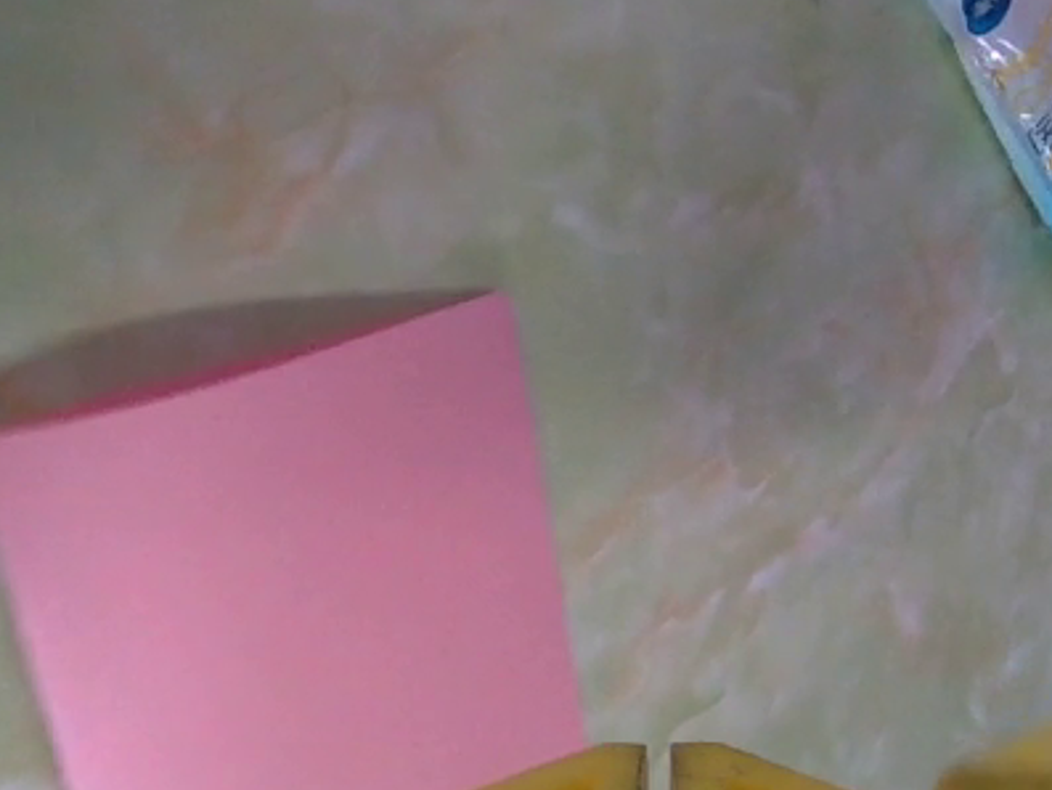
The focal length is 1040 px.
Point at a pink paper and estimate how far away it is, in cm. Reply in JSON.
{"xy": [279, 573], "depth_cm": 18.0}
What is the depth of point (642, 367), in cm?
23.4
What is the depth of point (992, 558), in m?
0.356
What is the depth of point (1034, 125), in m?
0.316
